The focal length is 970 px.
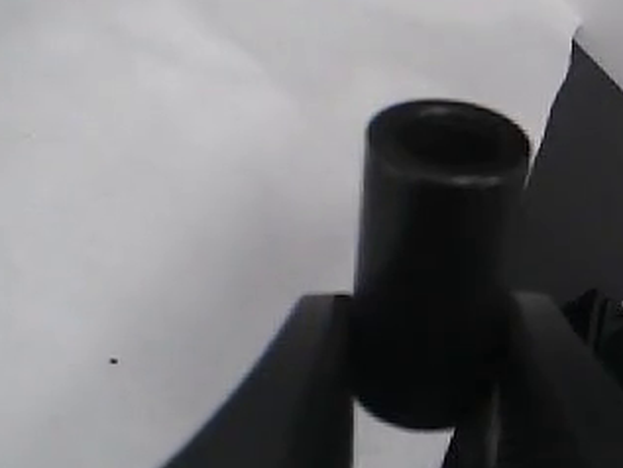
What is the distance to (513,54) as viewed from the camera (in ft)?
1.90

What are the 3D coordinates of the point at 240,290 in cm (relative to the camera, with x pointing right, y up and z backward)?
(-2.3, -1.8, -33.6)

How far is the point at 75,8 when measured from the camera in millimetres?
358

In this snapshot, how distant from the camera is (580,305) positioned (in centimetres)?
45.8

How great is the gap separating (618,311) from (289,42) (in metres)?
0.20

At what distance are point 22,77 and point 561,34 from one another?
42.3 centimetres

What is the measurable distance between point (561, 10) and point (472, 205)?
584mm

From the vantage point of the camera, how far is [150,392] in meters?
0.29

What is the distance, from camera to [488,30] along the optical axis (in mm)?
576

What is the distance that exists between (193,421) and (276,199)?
3.96 inches

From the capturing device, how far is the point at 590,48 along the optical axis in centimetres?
64.3

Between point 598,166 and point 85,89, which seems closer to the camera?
point 85,89

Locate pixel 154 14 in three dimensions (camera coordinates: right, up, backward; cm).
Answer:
(-6.2, 8.7, -38.5)

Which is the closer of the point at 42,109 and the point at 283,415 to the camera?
the point at 283,415

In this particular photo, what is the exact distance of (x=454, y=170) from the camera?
0.10 metres

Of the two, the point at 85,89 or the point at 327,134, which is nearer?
the point at 85,89

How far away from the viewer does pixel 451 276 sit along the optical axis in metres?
0.10

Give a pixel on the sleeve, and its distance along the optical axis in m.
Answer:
(435, 262), 0.101 m
